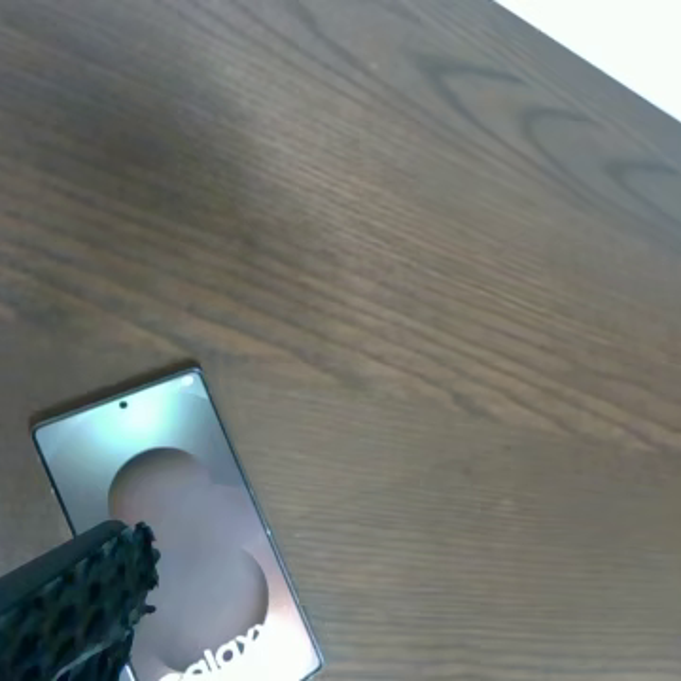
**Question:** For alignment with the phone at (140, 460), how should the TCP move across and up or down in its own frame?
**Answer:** It's 12.8 centimetres to the left and 9.9 centimetres down.

